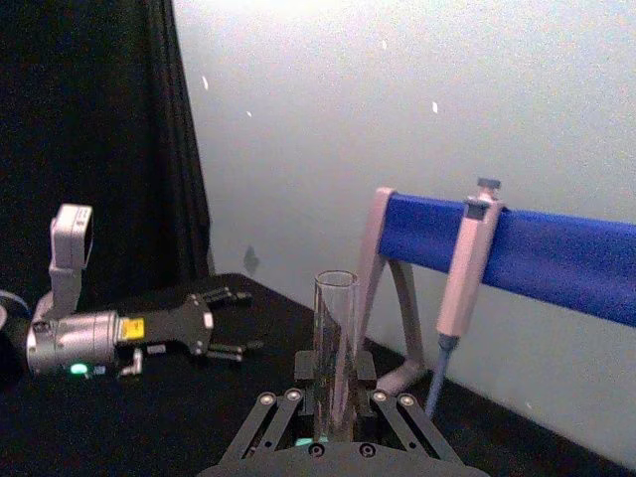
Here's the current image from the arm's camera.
> Determine whether the spot at 601,232 is located at a distance greater than 12 centimeters from the camera. Return JSON.
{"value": true}
> Can you tell if the spot at 508,362 is closer to the camera than the spot at 605,39? Return JSON.
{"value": false}
> Report the point-to-point distance between the spot at 601,232 and the spot at 605,39. In centimetres, please. Return JSON.
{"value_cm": 19.2}
> Which is farther away in this picture, the spot at 488,426 or the spot at 148,18? Return JSON.
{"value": "spot at 148,18"}
> Not the pixel distance, the real one: how far is the spot at 22,22 from the spot at 508,362 in centimetres? Return JSON.
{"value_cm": 105.9}
> In this photo, does the spot at 22,22 lie less than 120 centimeters from the point the shot was taken from? Return JSON.
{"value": true}
